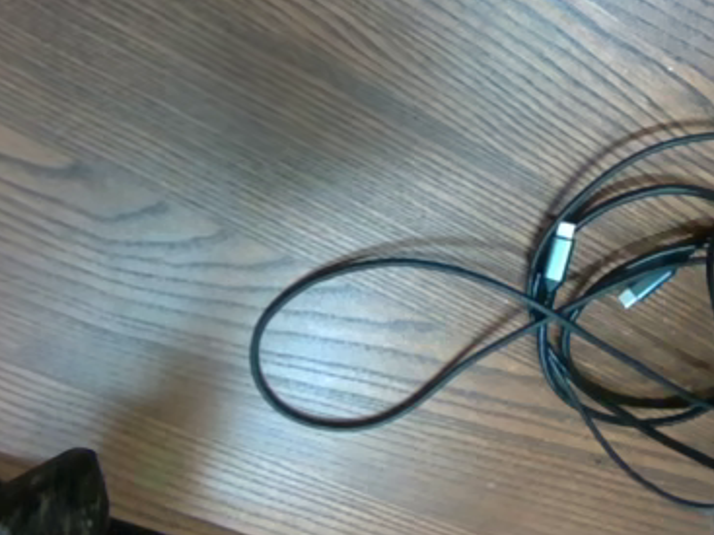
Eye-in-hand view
[request] If you measured from the camera, would the spot at column 261, row 471 or the spot at column 185, row 96 be closer?
[reply] spot at column 185, row 96
[request] The spot at column 329, row 248 vs the spot at column 271, row 6, which is nearer the lens?
[reply] spot at column 271, row 6
[request] how far is it the spot at column 543, row 479 to the spot at column 271, row 6
(in cm) Round it. Just the number.
[reply] 29
[request] How far is the spot at column 543, row 479 from where the picture was taken, in cm? Round it. Just the number.
[reply] 37
[request] what depth is the spot at column 565, row 115 at
(in cm) Round it. Just the number.
[reply] 27
